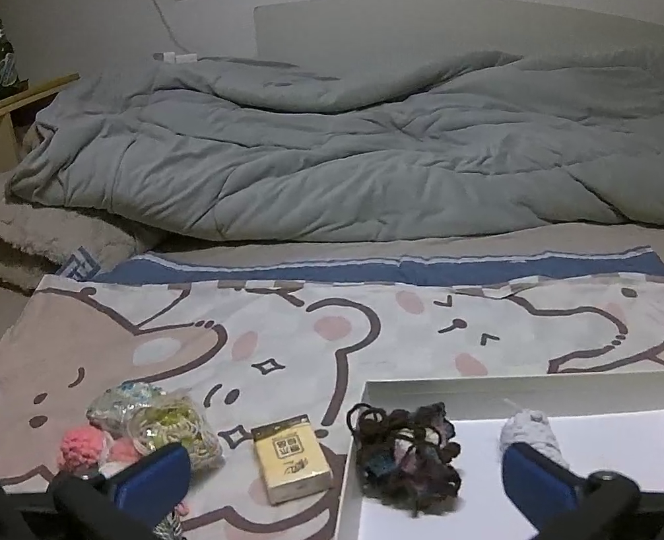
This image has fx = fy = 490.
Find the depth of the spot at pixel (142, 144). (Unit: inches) 32.6in
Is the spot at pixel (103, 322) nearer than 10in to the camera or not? no
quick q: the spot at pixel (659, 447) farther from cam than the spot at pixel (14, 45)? no
